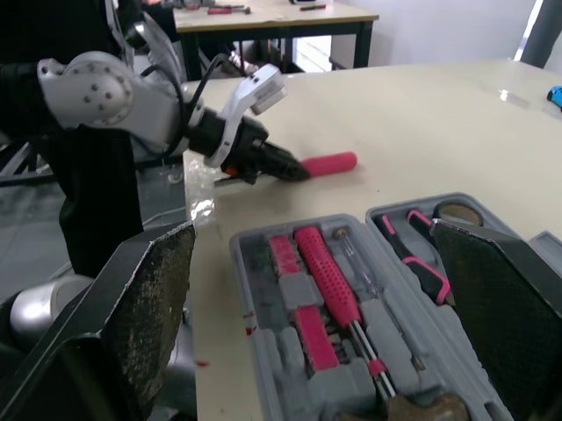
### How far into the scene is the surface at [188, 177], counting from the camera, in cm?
41.9cm

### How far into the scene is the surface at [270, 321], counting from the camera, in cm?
24.6cm

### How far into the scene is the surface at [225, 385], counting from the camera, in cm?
21.9cm

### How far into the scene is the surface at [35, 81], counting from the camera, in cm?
27.6cm

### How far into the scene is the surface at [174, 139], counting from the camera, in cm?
34.2cm

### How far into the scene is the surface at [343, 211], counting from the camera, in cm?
35.4cm

